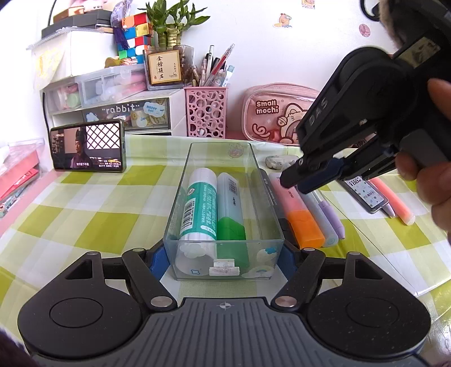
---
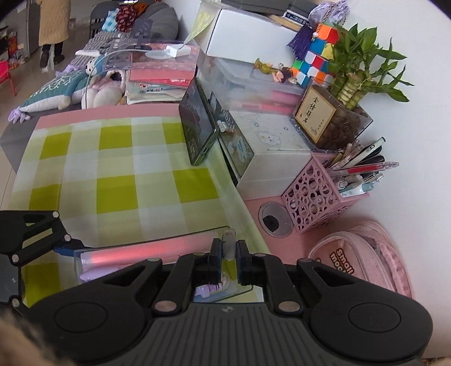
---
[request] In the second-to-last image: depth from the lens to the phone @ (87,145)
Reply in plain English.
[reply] 26.7 centimeters, roughly.
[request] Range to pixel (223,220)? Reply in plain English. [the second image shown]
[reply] Roughly 27.6 centimeters from the viewpoint.
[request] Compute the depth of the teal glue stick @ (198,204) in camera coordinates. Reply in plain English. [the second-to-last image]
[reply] It's about 17.0 centimeters away.
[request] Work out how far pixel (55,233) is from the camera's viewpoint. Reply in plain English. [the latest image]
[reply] I'd say 14.9 centimeters.
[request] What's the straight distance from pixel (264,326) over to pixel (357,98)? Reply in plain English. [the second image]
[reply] I'd say 27.0 centimeters.
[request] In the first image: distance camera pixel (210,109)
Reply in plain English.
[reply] I'd estimate 35.5 centimeters.
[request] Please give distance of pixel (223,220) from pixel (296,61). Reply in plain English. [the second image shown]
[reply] Just about 25.9 centimeters.
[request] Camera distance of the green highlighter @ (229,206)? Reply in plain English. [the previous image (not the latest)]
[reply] Close to 18.4 centimeters.
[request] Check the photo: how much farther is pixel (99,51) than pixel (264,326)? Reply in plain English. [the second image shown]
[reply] Looks like 109.9 centimeters.
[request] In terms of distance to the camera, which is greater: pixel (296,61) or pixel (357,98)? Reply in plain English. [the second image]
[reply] The farther one is pixel (296,61).
